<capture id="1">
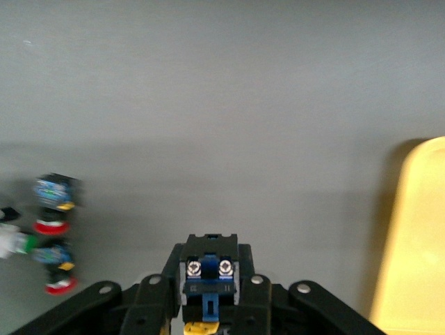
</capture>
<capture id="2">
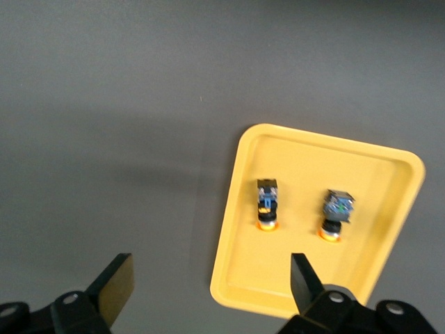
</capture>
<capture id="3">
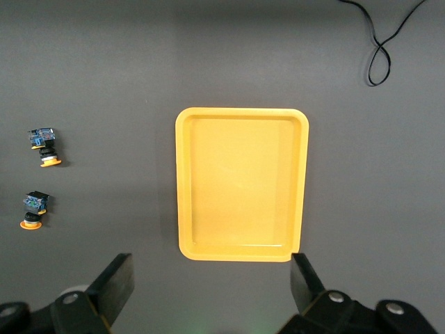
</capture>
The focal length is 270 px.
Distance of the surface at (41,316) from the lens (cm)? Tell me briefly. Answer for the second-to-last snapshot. Its depth is about 10.3 cm.
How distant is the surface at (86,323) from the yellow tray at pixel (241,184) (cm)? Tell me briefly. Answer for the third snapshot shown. That's roughly 50.4 cm.
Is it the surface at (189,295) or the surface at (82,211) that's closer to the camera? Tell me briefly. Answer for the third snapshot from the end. That's the surface at (189,295).
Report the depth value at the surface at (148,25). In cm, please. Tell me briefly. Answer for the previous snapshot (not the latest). About 36.7 cm.
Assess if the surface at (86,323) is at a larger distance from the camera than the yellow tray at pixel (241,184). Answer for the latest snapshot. no
